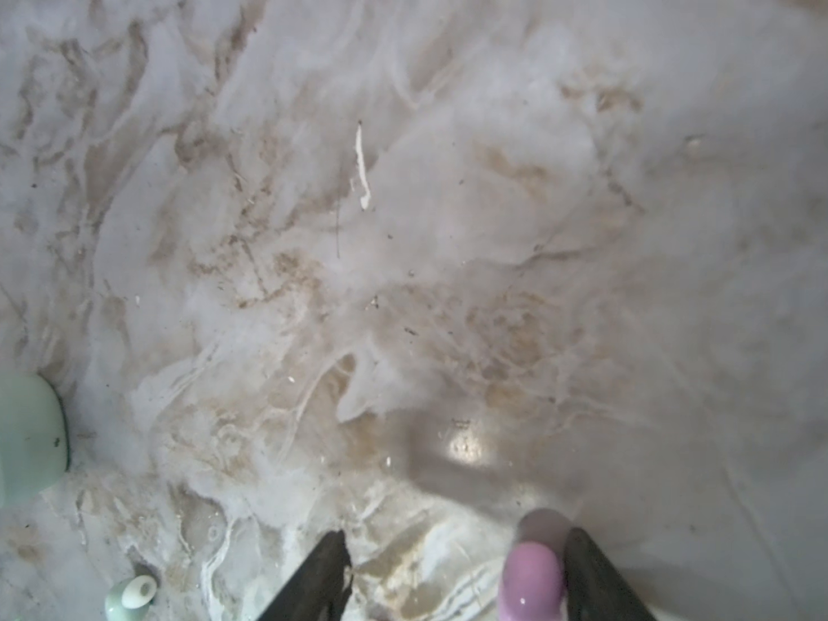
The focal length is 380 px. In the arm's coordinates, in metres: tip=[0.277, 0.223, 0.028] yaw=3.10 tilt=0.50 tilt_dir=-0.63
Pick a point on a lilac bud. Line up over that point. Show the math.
Lilac bud: at (528, 588)
Where the gripper would land: (470, 518)
Error right in the picture: about 0.019 m
Error up in the picture: about -0.005 m
Picture right, in the arm's axes = (cos(yaw), sin(yaw)) = (cos(3.10), sin(3.10)) = (-0.999, 0.042)
Picture up, in the arm's axes = (-sin(yaw), cos(yaw)) = (-0.042, -0.999)
Move = error right * picture right + error up * picture up = 0.019 * (-0.999, 0.042) + (-0.005) * (-0.042, -0.999) = (-0.019, 0.006) m
Goal = tip + move = (0.277, 0.223) + (-0.019, 0.006) = (0.258, 0.229) m
Distance to move = sqrt((-0.019)^2 + 0.006^2) = 0.01992 m
Lined up already (within 0.02 m)? 0.01992 < 0.02, so yes
